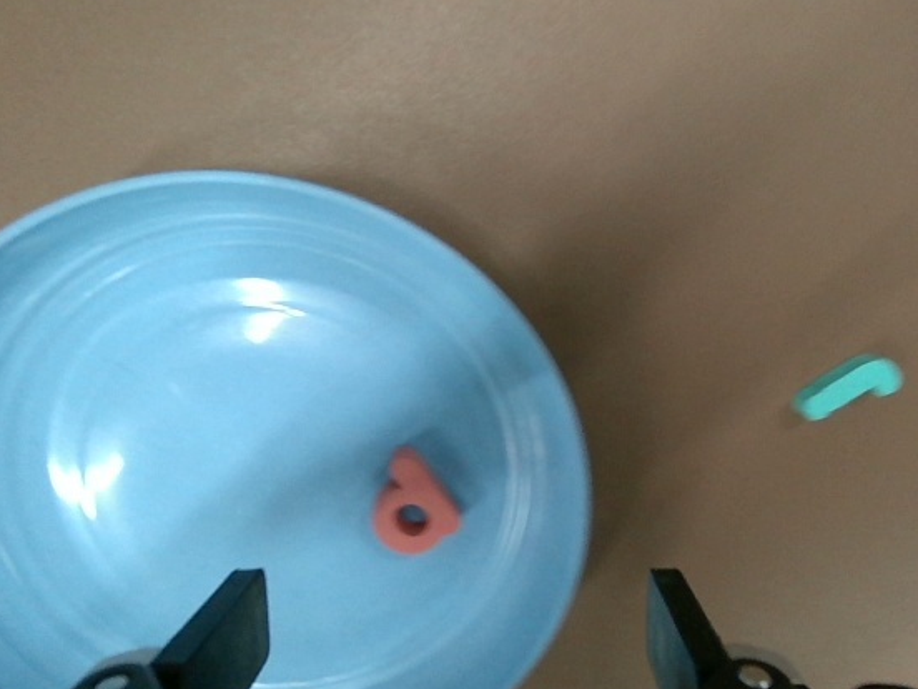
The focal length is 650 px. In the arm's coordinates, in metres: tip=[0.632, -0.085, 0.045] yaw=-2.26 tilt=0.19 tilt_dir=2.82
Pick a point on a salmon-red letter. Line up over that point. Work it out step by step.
Salmon-red letter: at (413, 506)
Going straight down, the gripper lands at: (458, 498)
Offset right in the image ≈ -0.014 m
Offset up in the image ≈ -0.003 m
Image right, in the arm's axes = (cos(yaw), sin(yaw)) = (cos(-2.26), sin(-2.26)) = (-0.636, -0.772)
Image up, in the arm's axes = (-sin(yaw), cos(yaw)) = (0.772, -0.636)
Move = offset right × image right + offset up × image up = -0.014 × (-0.636, -0.772) + (-0.003) × (0.772, -0.636) = (0.007, 0.013) m
New position = tip + move = (0.632, -0.085) + (0.007, 0.013) = (0.639, -0.072) m
Distance to move = √(0.007² + 0.013²) = 0.015 m
Lined up already (within 0.02 m)? 0.015 < 0.02, so yes
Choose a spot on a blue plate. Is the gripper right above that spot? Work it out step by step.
Blue plate: at (162, 350)
Going straight down, the gripper lands at: (458, 498)
Offset right in the image ≈ -0.086 m
Offset up in the image ≈ 0.052 m
Image right, in the arm's axes = (cos(yaw), sin(yaw)) = (cos(-2.26), sin(-2.26)) = (-0.636, -0.772)
Image up, in the arm's axes = (-sin(yaw), cos(yaw)) = (0.772, -0.636)
Move = offset right × image right + offset up × image up = -0.086 × (-0.636, -0.772) + 0.052 × (0.772, -0.636) = (0.095, 0.033) m
New position = tip + move = (0.632, -0.085) + (0.095, 0.033) = (0.727, -0.052) m
Distance to move = √(0.095² + 0.033²) = 0.101 m
Lined up (within 0.02 m)? 0.101 ≥ 0.02, so no
